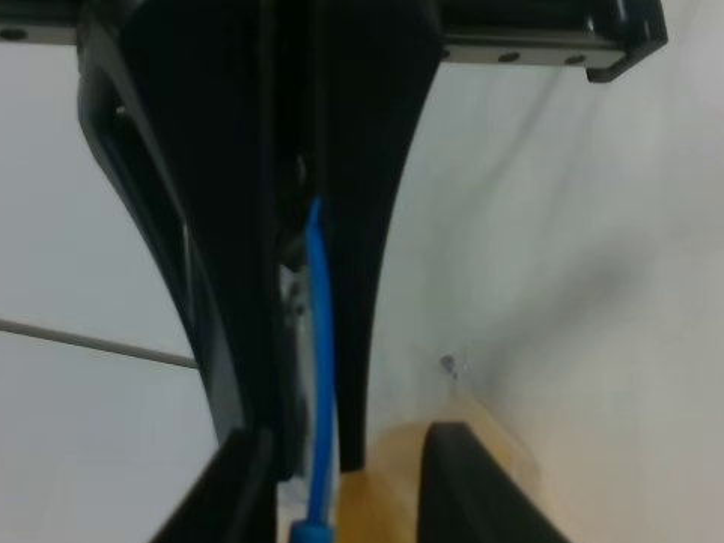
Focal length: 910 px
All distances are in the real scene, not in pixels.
The straight-line distance between the point at column 21, row 352 and the point at column 682, row 100 is 392 mm.
Relative to the camera, the point at column 682, row 100 sits at a depth of 301 mm.
The nearer to the camera, of the point at column 169, row 263 and the point at column 414, row 441, is the point at column 169, row 263.
Of the point at column 327, row 366 and the point at column 690, row 148, the camera is closer to the point at column 327, row 366.
The camera sees the point at column 29, row 459 at a depth of 505 mm.
Measured in 3D, the distance from the point at column 690, row 148 to the point at column 414, row 441 is 128 mm.
The point at column 21, row 352 lies at roughly 529 mm from the camera.
Measured point to point, the point at column 169, row 263 and the point at column 327, row 366 are 46 mm apart.
